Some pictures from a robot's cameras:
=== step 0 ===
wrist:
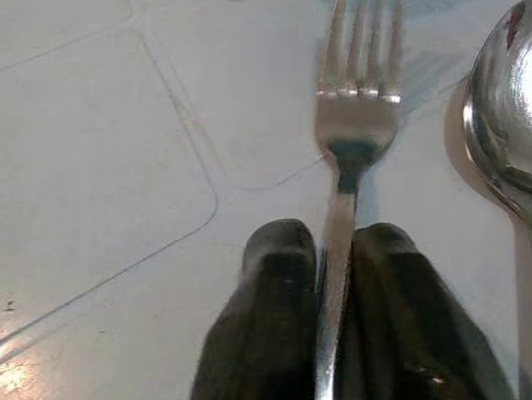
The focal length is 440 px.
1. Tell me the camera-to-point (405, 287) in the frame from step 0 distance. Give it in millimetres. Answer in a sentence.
The camera sees point (405, 287) in the frame from step 0 at a depth of 71 millimeters.
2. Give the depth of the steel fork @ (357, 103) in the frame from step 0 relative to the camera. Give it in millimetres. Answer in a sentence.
The camera is separated from the steel fork @ (357, 103) in the frame from step 0 by 127 millimeters.
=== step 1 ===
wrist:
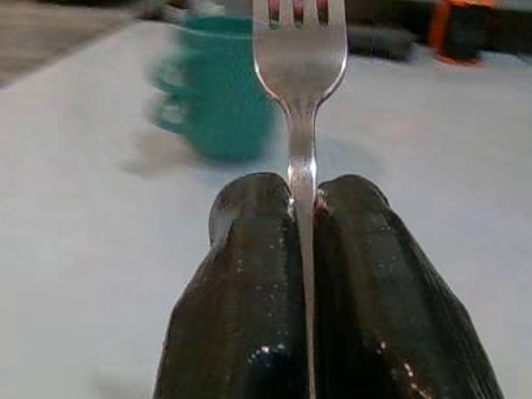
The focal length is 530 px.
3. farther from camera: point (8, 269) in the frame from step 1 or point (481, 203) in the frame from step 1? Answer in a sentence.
Of point (8, 269) in the frame from step 1 and point (481, 203) in the frame from step 1, the more distant from the viewpoint is point (481, 203) in the frame from step 1.
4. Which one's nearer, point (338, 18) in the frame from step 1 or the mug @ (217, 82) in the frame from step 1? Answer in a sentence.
Looking at point (338, 18) in the frame from step 1 and the mug @ (217, 82) in the frame from step 1, the camera sits closer to point (338, 18) in the frame from step 1.
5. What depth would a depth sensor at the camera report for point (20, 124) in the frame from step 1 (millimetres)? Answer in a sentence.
Point (20, 124) in the frame from step 1 sits 431 millimeters from the camera.
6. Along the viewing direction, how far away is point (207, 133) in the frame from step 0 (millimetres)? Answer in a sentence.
The camera sees point (207, 133) in the frame from step 0 at a depth of 133 millimeters.
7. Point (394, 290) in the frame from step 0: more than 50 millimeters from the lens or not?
Yep.
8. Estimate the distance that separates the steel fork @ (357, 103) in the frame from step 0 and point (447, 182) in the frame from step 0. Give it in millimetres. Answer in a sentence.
The distance separating the steel fork @ (357, 103) in the frame from step 0 and point (447, 182) in the frame from step 0 is roughly 35 millimeters.
